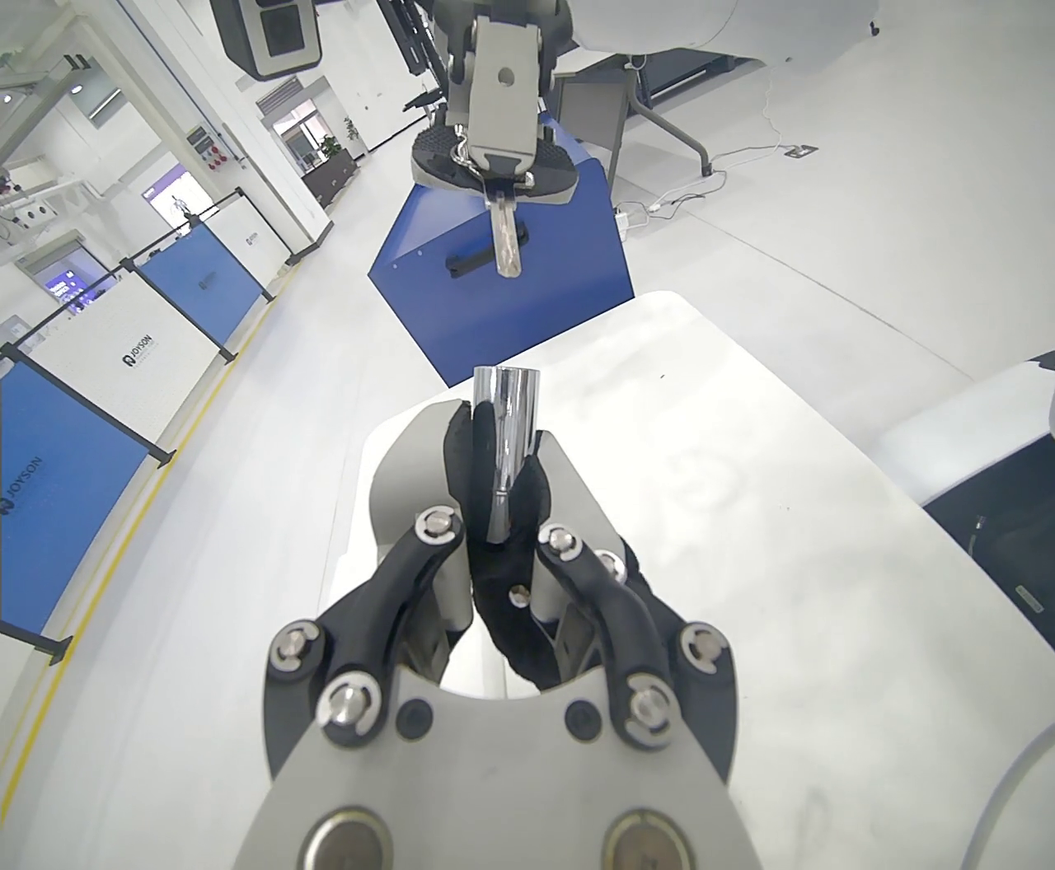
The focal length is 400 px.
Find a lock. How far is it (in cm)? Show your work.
Location: (504, 411)
Opposite edges: (495, 543), (507, 365)
Apparent span = sqrt((507 - 495)^2 + (543 - 365)^2) = 178 px
Physical span: about 5.1 cm
Distance from the camera = focal length * physical span / apparent span = 400 * 5.1 / 178 = 11.5 cm
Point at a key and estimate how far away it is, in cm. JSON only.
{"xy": [504, 243], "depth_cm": 13.8}
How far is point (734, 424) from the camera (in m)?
0.425
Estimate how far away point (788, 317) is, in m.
1.282
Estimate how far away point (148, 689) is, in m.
1.443
